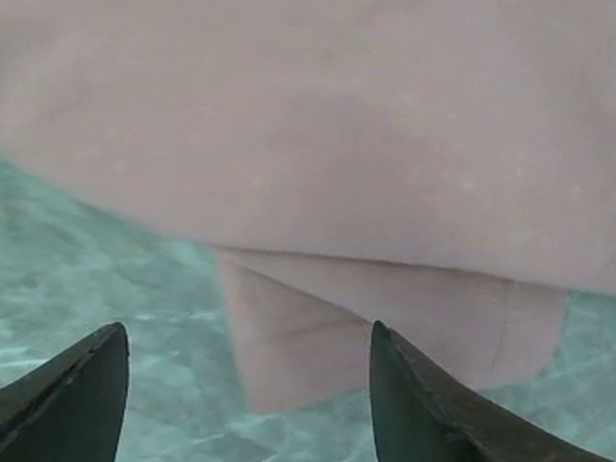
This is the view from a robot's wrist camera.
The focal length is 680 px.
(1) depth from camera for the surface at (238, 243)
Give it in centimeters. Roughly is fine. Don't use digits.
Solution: twenty-one centimetres
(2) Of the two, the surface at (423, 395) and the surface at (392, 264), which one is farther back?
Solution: the surface at (392, 264)
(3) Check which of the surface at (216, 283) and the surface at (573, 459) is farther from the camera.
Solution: the surface at (216, 283)
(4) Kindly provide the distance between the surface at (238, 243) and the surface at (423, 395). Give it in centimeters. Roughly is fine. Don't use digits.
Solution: twelve centimetres
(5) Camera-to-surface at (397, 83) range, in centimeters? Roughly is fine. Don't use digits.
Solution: twenty centimetres
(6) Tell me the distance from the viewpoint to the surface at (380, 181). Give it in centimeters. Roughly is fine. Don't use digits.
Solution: twenty-one centimetres
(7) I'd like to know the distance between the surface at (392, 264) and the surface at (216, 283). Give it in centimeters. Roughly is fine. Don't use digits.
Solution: six centimetres
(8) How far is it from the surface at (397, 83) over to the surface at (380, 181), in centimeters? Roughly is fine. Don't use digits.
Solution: three centimetres
